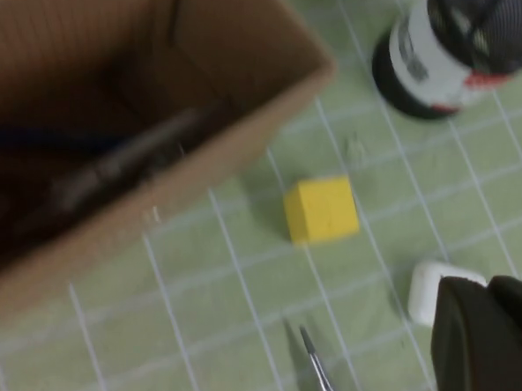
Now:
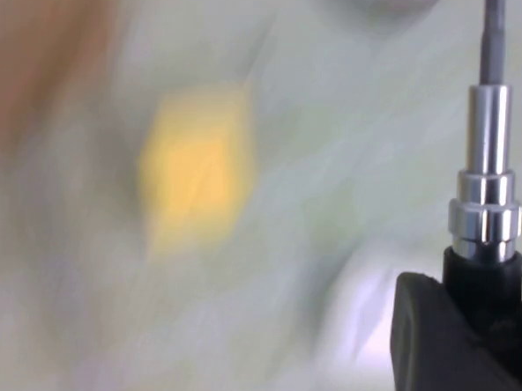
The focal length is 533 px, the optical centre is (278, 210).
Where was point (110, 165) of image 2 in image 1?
[265, 195]
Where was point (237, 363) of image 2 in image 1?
[346, 332]
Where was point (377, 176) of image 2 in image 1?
[438, 207]
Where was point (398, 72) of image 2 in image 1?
[452, 136]
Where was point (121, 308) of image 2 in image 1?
[271, 291]
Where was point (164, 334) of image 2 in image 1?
[298, 309]
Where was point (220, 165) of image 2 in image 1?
[349, 196]
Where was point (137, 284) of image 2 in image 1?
[281, 275]
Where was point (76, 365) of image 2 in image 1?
[243, 328]
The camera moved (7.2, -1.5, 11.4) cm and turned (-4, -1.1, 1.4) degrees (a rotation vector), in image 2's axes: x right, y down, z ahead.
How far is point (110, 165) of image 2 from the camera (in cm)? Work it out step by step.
Same point in image 1: (265, 195)
Lens distortion: small
With the camera's turn undone = (265, 195) rotated by (4, 1.1, -1.4) degrees = (274, 158)
Parallax in x = 274 − 110 = 164 px
Pixels from centre = 274 − 278 = -4 px
Depth = (focal length × move right − pixels from centre × move ahead) ÷ parallax = (533 × 7.2 − (-4) × 11.4) ÷ 164 = (3837.6 − (-45.6)) ÷ 164 = 3883.2 ÷ 164 = 23.7 cm
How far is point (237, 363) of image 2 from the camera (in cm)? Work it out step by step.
Same point in image 1: (346, 332)
Lens distortion: small
With the camera's turn undone = (346, 332) rotated by (4, 1.1, -1.4) degrees = (358, 292)
Parallax in x = 358 − 237 = 121 px
Pixels from centre = 358 − 278 = 80 px
Depth = (focal length × move right − pixels from centre × move ahead) ÷ parallax = (533 × 7.2 − 80 × 11.4) ÷ 121 = (3837.6 − 912) ÷ 121 = 2925.6 ÷ 121 = 24.2 cm
